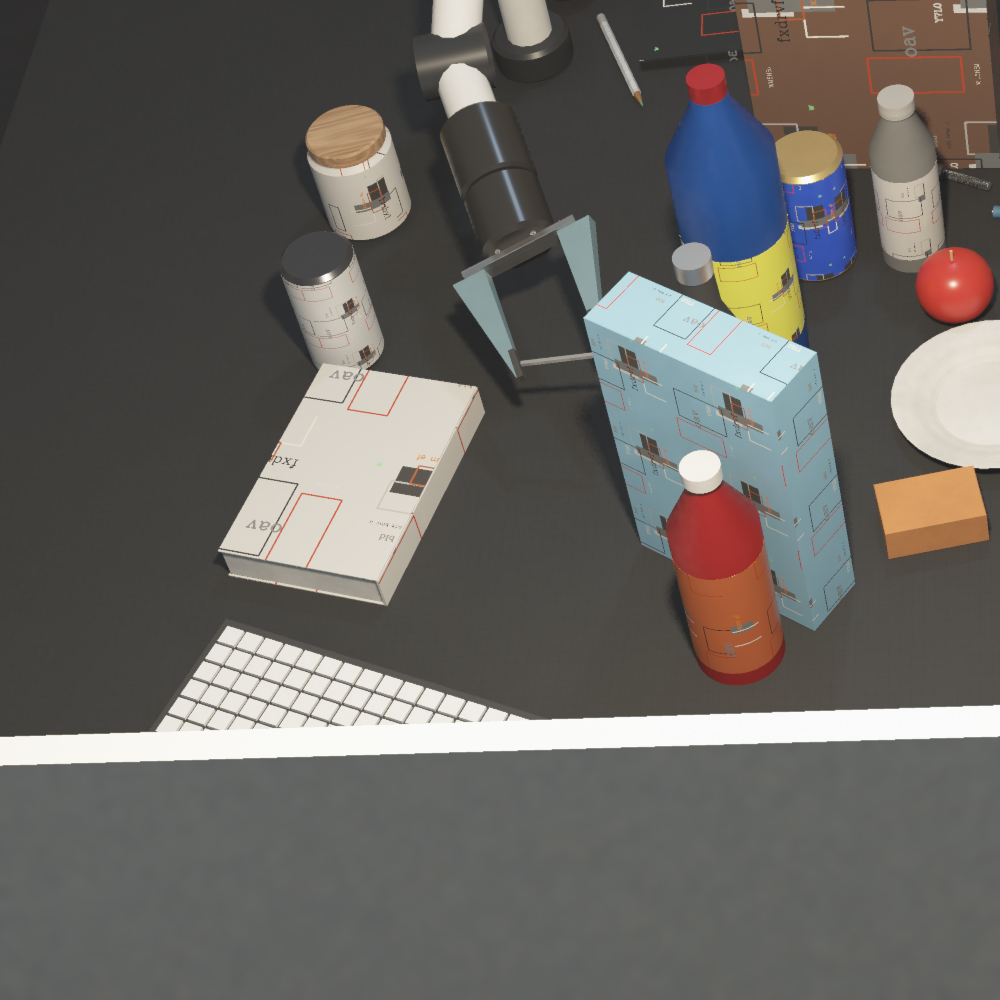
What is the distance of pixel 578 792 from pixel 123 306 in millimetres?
1119

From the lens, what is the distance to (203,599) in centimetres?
222.8

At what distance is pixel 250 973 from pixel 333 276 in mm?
763

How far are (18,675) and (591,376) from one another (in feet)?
1.792

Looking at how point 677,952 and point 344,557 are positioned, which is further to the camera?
point 344,557

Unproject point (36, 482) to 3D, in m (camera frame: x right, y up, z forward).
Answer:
(-0.408, 0.015, 2.359)

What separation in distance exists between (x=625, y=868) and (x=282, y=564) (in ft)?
2.333

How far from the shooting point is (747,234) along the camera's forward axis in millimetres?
2119

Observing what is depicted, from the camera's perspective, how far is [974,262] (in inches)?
87.56

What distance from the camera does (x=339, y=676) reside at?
6.961ft

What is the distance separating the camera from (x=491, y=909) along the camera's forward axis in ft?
5.259

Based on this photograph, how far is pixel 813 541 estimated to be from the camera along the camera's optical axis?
2.015 m

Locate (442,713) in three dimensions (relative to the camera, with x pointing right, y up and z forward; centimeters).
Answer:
(-4.5, -16.6, 208.0)

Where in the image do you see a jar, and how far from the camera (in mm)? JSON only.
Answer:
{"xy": [357, 172], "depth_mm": 2412}

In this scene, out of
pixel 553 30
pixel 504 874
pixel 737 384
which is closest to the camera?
pixel 504 874

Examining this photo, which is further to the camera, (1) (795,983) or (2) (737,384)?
(2) (737,384)

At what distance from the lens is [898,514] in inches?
82.48

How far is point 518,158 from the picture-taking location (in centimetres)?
225.4
